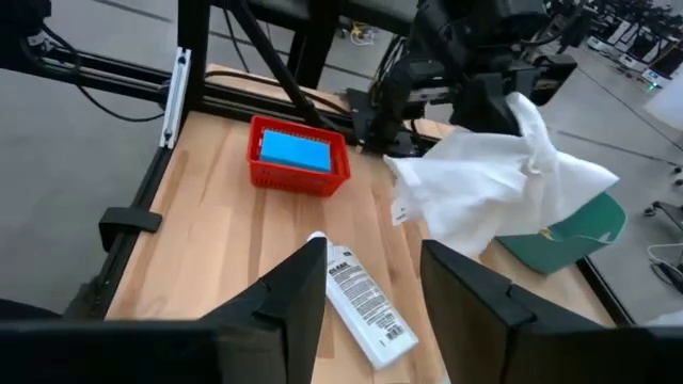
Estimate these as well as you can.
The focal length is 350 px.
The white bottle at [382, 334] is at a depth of 37.9 cm.
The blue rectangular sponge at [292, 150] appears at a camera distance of 51.5 cm.
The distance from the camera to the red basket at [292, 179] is 51.3 cm.
